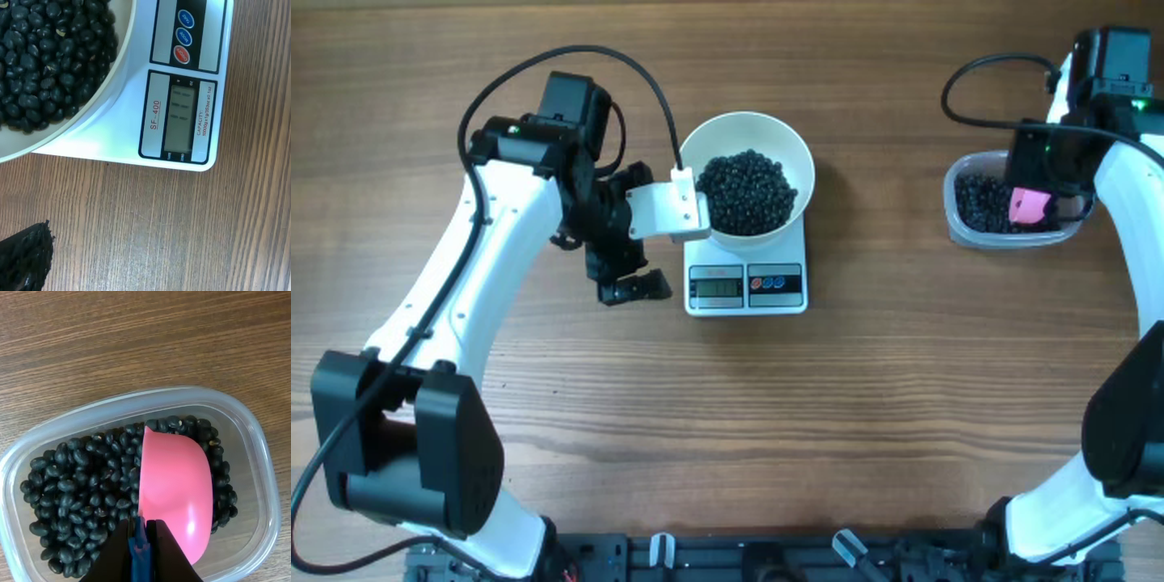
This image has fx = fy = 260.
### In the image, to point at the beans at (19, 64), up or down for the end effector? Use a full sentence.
To face the beans at (19, 64) head-on, the arm should shift in its camera frame up.

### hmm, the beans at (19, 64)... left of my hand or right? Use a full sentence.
The beans at (19, 64) lie to the gripper's left.

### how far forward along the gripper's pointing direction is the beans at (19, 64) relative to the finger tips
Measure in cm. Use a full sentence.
Counting only the direction the gripper points, the beans at (19, 64) are ahead of the jaw tips by 10.0 cm.

